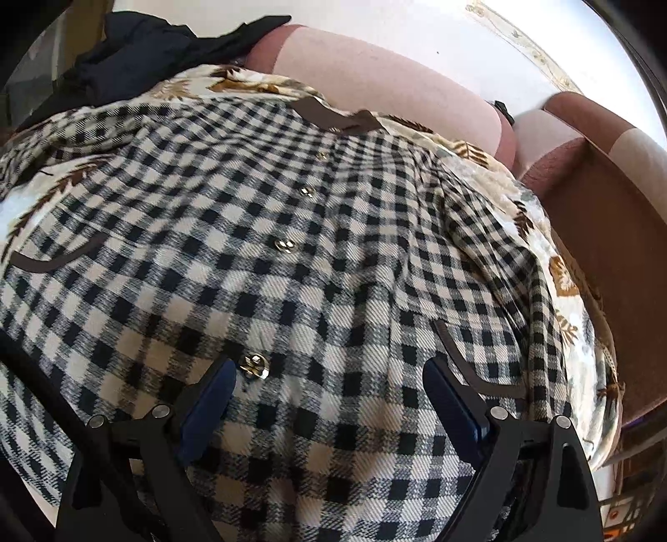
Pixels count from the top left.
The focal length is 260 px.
> Distance of point (541, 239) from the lens? Answer in centimeters. Number only.
39.7
> Check whether the distance from the camera to point (533, 382) exceeds 30 cm.
no
> Work out how far point (382, 255) is from the camera's viewpoint. Answer in centimeters. Number only.
17.7
